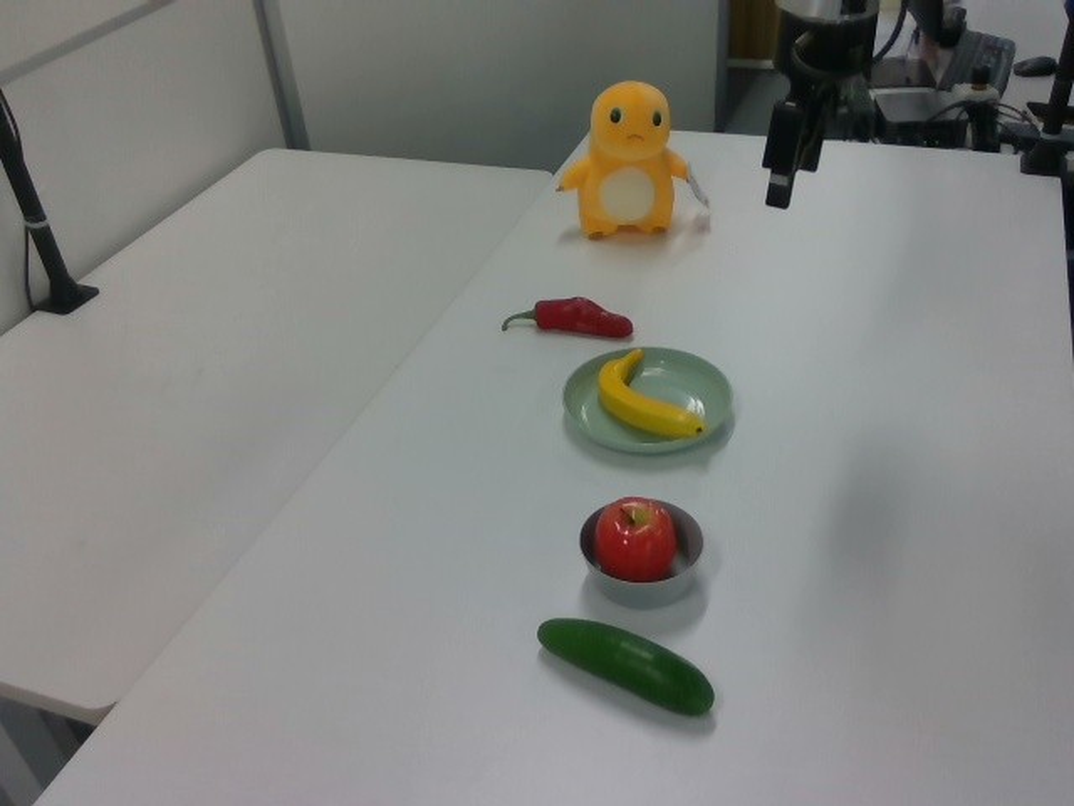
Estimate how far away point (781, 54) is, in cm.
90.4
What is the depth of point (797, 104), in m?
0.898
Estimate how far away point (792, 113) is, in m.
0.886
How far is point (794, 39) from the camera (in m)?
0.884
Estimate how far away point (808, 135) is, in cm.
92.3
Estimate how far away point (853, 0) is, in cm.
84.7
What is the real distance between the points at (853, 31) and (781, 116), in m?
0.092
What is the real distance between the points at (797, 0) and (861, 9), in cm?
5.3
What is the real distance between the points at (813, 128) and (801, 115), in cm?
4.2
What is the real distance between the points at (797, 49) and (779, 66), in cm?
2.6
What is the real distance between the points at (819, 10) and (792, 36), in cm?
3.6
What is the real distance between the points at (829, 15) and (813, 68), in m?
0.047
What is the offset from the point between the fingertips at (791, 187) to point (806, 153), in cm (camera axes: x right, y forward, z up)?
2.0, 2.0, 3.8
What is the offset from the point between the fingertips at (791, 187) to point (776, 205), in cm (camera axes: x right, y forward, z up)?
-2.3, -3.5, -2.5
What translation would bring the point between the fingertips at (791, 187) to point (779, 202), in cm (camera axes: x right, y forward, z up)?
-2.2, -4.6, -2.4
